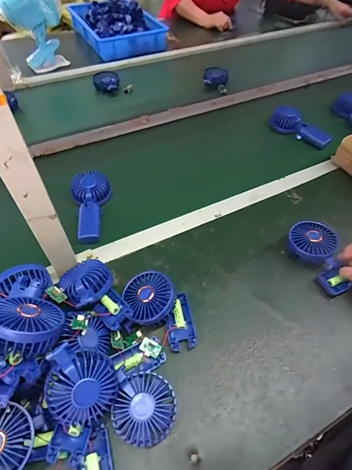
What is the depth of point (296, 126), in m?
0.839
